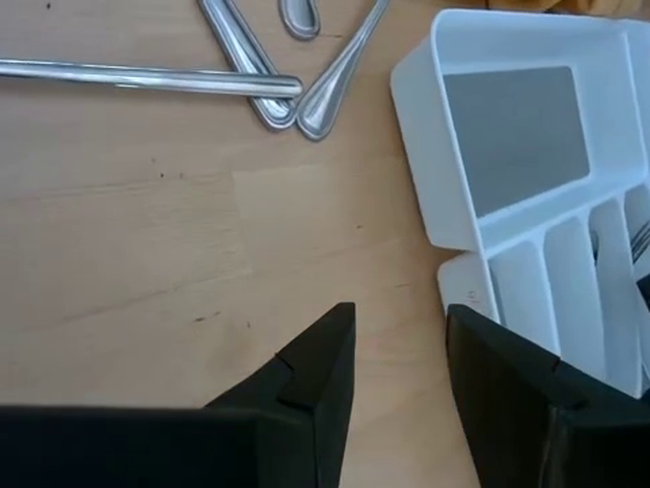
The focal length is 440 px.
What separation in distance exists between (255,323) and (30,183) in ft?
0.334

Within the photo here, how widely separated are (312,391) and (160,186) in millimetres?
144

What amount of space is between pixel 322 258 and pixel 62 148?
119 mm

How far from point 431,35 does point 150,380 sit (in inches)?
7.69

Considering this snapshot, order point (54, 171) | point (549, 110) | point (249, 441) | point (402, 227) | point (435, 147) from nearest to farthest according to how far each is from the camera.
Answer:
1. point (249, 441)
2. point (54, 171)
3. point (435, 147)
4. point (402, 227)
5. point (549, 110)

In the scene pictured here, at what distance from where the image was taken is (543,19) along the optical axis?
258 millimetres

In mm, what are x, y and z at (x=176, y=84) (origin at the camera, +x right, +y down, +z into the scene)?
(-62, -66, 186)

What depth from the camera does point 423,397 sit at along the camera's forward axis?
25.5 cm

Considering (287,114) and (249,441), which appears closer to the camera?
(249,441)

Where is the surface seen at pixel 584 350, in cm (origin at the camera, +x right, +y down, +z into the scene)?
(18.8, 7.7, 30.5)

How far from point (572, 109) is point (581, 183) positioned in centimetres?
6.4

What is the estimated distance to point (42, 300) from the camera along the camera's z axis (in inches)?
6.28

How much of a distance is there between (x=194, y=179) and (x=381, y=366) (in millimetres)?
138

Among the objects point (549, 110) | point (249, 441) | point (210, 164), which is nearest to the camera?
point (249, 441)

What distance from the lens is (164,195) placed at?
18.4 centimetres

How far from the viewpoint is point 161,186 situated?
18.4cm

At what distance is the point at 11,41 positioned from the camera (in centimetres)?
15.9

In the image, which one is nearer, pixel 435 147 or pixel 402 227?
pixel 435 147

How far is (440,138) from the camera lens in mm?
216

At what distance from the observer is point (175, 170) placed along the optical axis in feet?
0.614

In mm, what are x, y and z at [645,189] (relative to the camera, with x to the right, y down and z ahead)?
(264, -45, 346)

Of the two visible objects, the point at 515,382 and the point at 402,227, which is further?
the point at 402,227

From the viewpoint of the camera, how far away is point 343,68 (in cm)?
23.4
